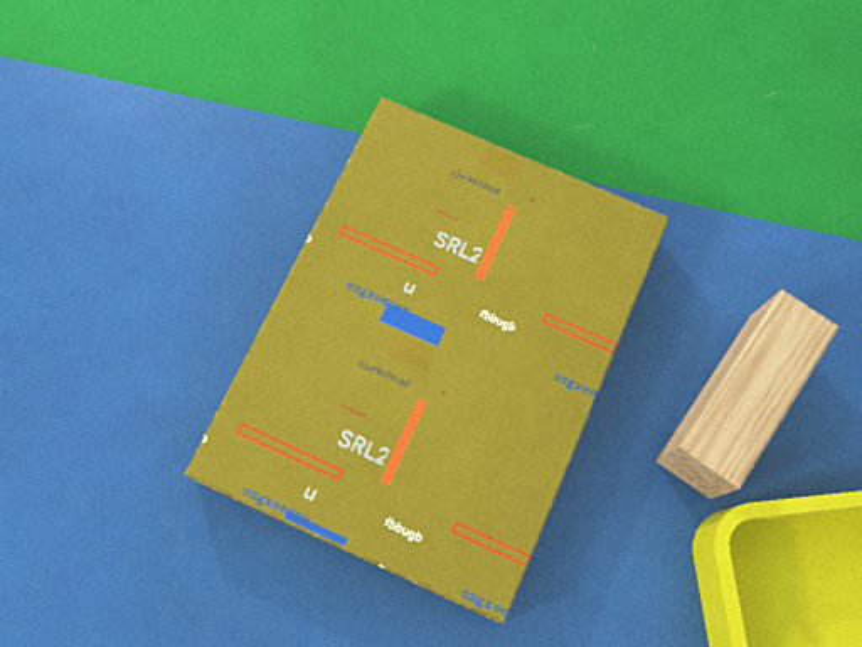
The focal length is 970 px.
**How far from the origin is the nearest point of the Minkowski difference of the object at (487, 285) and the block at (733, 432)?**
approx. 3.0 cm

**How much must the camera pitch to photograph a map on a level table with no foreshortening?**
approx. 16°

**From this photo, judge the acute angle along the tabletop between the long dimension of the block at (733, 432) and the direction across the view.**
approx. 54°

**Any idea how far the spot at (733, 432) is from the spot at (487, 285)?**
approx. 9.8 cm

